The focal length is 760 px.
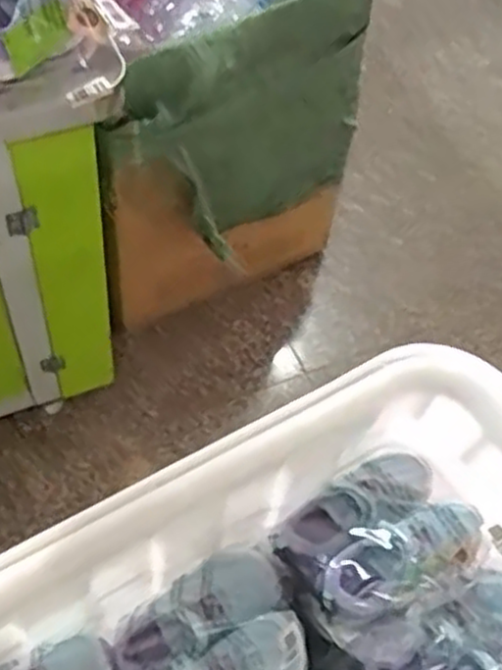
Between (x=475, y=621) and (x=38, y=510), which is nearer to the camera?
(x=475, y=621)

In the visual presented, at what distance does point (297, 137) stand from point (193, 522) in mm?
780

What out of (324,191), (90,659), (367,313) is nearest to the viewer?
(90,659)

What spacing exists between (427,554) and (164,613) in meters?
0.267

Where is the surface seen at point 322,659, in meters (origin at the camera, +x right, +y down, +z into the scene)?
(0.075, 0.344, 0.792)

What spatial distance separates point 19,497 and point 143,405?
28.3cm

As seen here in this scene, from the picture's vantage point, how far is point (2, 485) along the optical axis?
4.305ft

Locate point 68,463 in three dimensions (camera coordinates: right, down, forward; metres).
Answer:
(-0.331, 0.233, 1.347)

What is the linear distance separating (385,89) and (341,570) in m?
1.492

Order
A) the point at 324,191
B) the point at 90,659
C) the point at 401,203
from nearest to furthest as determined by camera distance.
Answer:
the point at 90,659
the point at 324,191
the point at 401,203

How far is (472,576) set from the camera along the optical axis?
2.498 feet

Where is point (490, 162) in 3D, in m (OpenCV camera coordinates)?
(0.564, -0.404, 1.875)

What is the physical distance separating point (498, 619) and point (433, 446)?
0.614ft

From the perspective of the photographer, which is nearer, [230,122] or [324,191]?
[230,122]

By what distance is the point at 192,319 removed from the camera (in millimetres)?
1551

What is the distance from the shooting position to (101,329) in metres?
1.228

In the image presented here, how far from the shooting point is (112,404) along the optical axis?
4.658 feet

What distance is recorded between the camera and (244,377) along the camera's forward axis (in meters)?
1.489

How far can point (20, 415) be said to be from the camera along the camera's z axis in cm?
138.8

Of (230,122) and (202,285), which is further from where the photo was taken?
(202,285)

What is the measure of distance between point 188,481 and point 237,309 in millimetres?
905

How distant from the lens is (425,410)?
79.3 cm

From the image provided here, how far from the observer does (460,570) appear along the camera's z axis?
0.751 meters
